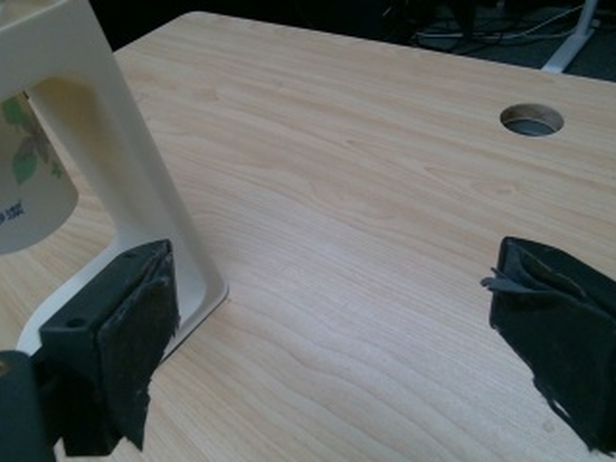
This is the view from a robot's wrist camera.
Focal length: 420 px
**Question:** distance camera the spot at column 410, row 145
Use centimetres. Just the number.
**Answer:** 36.2

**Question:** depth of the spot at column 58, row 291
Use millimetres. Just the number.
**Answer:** 287

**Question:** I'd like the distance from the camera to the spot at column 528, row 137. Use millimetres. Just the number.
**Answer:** 347

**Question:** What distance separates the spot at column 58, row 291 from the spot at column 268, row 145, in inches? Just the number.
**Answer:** 8.3

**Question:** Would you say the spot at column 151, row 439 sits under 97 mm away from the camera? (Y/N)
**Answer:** N.

